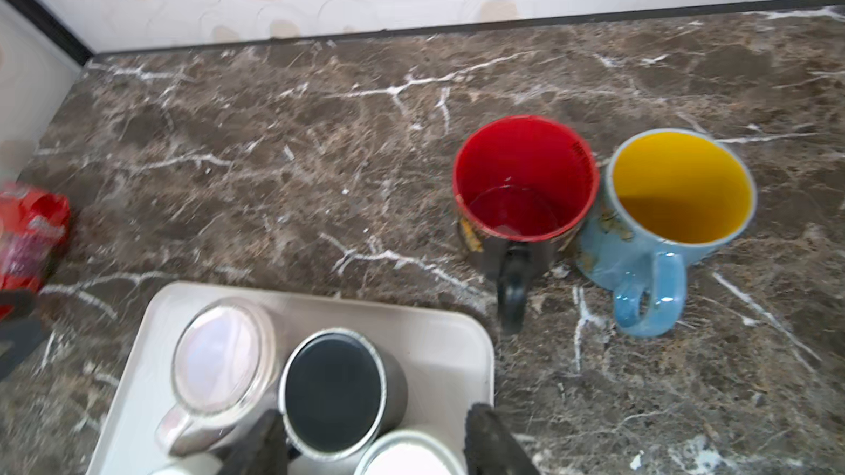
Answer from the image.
Operator: Which of the handle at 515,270 or the blue mug at 674,207 does not have the other one to its left, from the camera's view?
Robot: the handle
Operator: Between the claim that the red-lined mug at 526,176 is further left than the blue mug at 674,207 and the claim that the blue mug at 674,207 is further left than the red-lined mug at 526,176, which is correct, the first claim or the second claim?
Robot: the first claim
Operator: Would an arrow drawn from the gripper pointing toward the red-lined mug at 526,176 aim to the left or right?
Robot: right
Operator: If the items were listed from top to bottom as they appear in the image, would the red-lined mug at 526,176 come after the handle?
Robot: no
